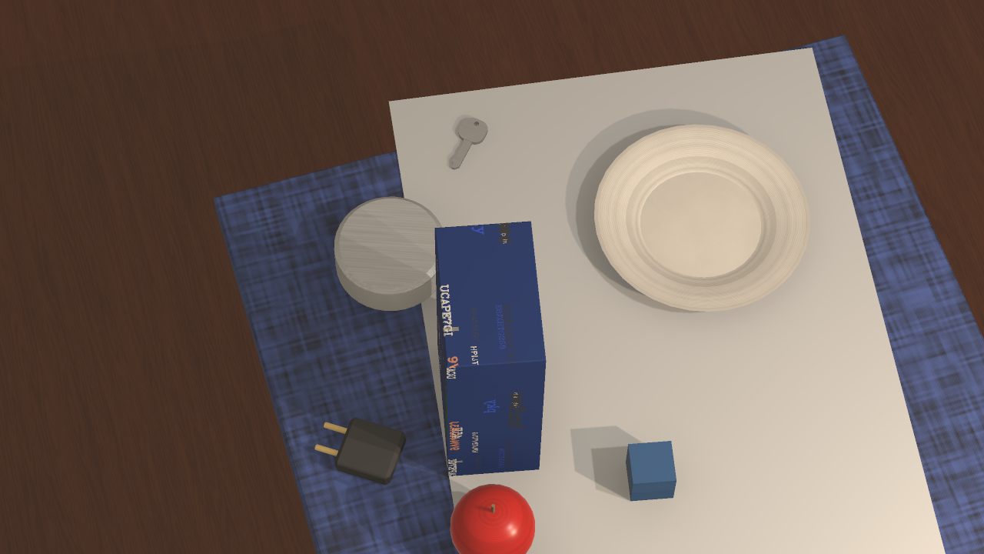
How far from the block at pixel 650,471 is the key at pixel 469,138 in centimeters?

33 centimetres

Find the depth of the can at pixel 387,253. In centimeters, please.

181 centimetres

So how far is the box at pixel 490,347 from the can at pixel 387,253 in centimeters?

22 centimetres

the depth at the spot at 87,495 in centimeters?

266 centimetres

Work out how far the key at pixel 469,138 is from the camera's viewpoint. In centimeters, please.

190 centimetres

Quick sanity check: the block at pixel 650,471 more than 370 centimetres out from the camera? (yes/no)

No

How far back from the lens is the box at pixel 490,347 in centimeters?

161 centimetres

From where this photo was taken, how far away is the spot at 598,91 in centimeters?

193 centimetres

